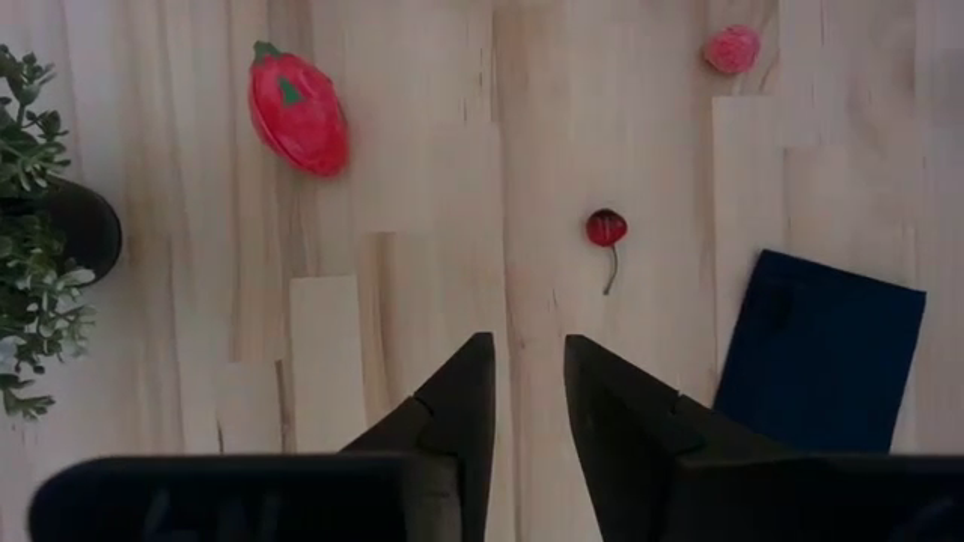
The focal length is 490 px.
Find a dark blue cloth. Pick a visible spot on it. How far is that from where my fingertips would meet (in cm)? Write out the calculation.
Where the fingertips would meet: pixel (530, 361), depth ≈ 11.0 cm
Dark blue cloth: pixel (829, 325), depth ≈ 31.0 cm
Ahead = object depth - fingertip depth = 31.0 - 11.0 = 20.0 cm
Right of the fingertips ≈ 21.0 cm
Down from the fingertips ≈ 1.3 cm
Total distance = √(ahead² + right² + down²) = √(20.0² + 21.0² + 1.3²) = 29.0 cm
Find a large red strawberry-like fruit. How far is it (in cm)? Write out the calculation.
Pixel: (292, 100)
Edge pixels: (270, 146), (322, 74)
Size in the image = √((322 - 270)² + (146 - 74)²) = 89 px
Real size ≈ 4.9 cm
Depth = focal length × real size / size in the image = 490 × 4.9 / 89 = 27.0 cm
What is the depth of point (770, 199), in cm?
32.0
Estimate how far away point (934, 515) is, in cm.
3.6
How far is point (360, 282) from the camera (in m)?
0.306
